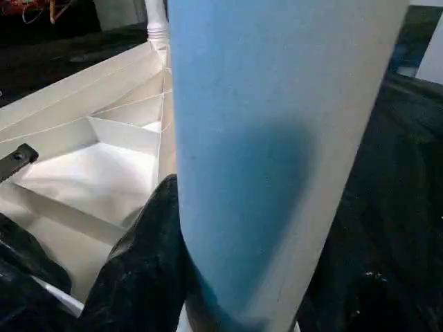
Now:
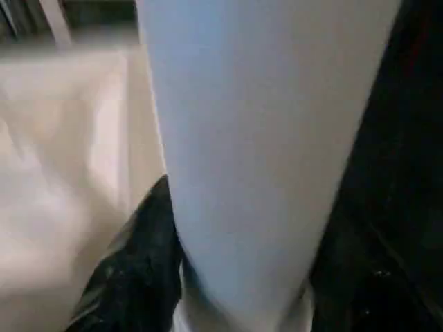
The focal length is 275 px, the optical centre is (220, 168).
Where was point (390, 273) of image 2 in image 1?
on the gripper
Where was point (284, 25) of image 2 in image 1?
out of view
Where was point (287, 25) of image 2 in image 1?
out of view
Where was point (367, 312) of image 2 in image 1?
on the gripper
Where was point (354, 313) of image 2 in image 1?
on the gripper
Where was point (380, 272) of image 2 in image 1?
on the gripper
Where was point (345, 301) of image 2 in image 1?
on the gripper
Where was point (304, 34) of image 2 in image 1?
out of view
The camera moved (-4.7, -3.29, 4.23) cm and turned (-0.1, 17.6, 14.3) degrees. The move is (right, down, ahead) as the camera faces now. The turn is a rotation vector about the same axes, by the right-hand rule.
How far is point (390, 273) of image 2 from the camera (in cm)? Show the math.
In image 1: it moves with the camera, so can't triangulate
Estimated depth ≈ 5.4 cm
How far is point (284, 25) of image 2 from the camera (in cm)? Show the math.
In image 1: out of view, so can't triangulate
Estimated depth ≈ 4.0 cm
